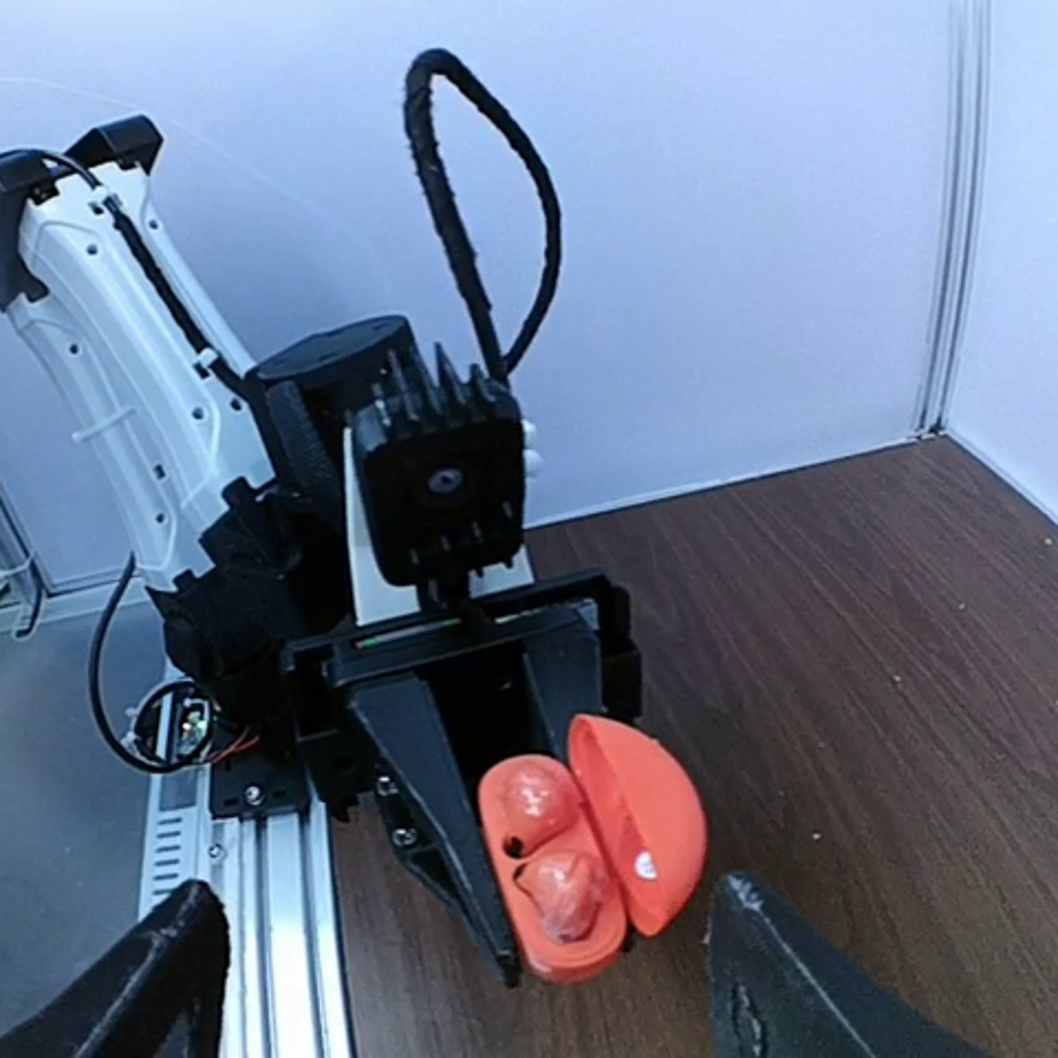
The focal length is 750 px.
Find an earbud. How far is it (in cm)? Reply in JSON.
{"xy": [541, 794], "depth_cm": 14.1}
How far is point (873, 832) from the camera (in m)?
0.38
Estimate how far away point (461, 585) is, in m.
0.20
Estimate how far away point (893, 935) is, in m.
0.33
